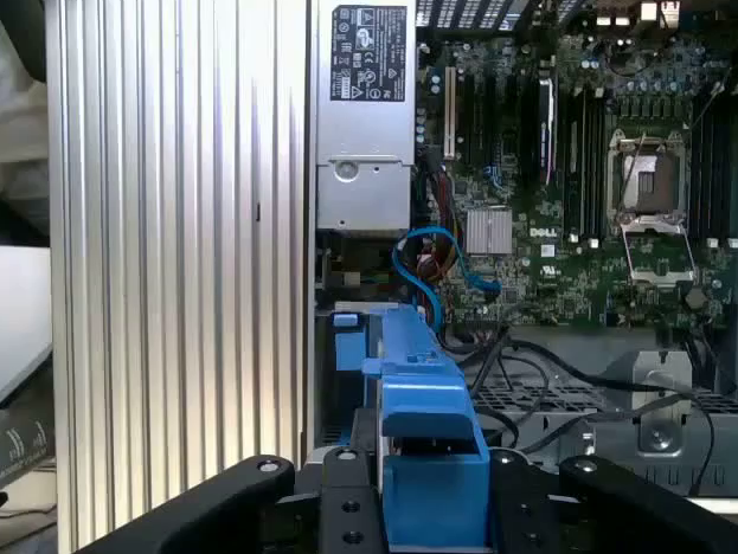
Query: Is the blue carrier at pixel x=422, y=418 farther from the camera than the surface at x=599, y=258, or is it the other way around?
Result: The more distant is the surface at x=599, y=258.
